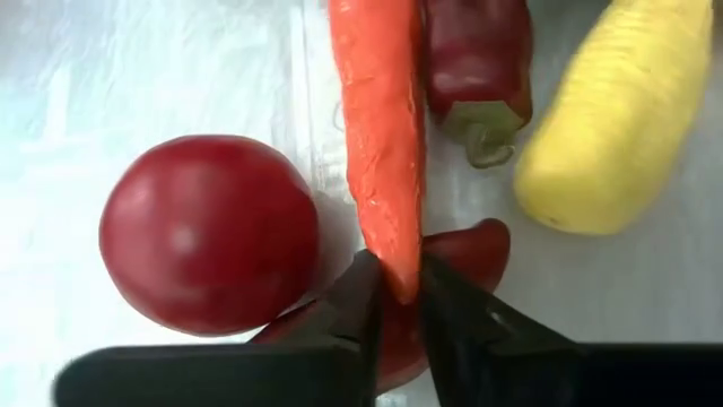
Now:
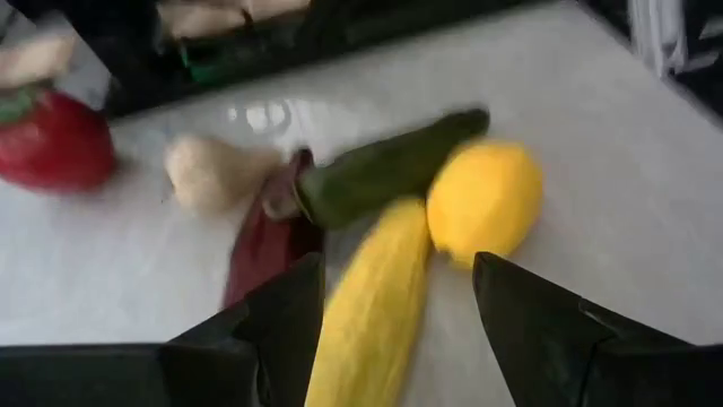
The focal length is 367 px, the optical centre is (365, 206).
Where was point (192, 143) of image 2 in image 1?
out of view
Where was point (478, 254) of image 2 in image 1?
on the gripper
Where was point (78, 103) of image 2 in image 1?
out of view
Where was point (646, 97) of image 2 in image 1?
out of view
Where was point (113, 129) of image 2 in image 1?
out of view
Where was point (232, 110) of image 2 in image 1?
out of view
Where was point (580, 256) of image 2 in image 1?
out of view
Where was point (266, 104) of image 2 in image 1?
out of view
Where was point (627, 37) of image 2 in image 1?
out of view
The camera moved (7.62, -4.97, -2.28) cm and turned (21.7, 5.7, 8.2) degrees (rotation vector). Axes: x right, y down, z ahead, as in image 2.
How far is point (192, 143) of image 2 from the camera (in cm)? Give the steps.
Same point in image 1: out of view, so can't triangulate
Depth by eye: about 22.1 cm
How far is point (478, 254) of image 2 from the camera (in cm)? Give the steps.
Same point in image 1: it moves with the camera, so can't triangulate
Depth by eye: about 10.5 cm
